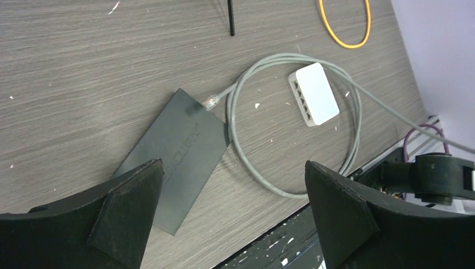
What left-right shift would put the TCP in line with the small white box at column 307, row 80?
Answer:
The left/right displacement of the small white box at column 307, row 80 relative to the tool tip is 12.7 centimeters right.
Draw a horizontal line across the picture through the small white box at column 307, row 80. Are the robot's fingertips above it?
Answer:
No.
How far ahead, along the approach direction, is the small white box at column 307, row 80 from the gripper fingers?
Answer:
The remaining forward travel before the fingers are even with the small white box at column 307, row 80 is 26.6 centimeters.
